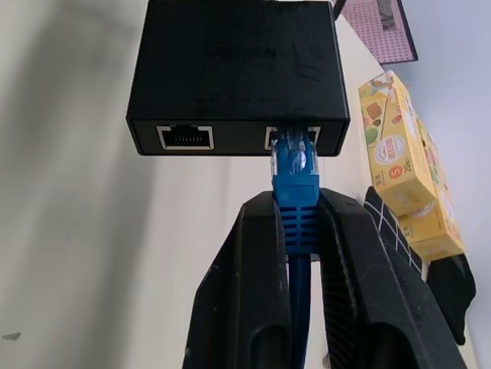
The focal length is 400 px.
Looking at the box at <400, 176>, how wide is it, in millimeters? 70 millimeters
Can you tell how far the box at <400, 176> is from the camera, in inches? 18.2 inches
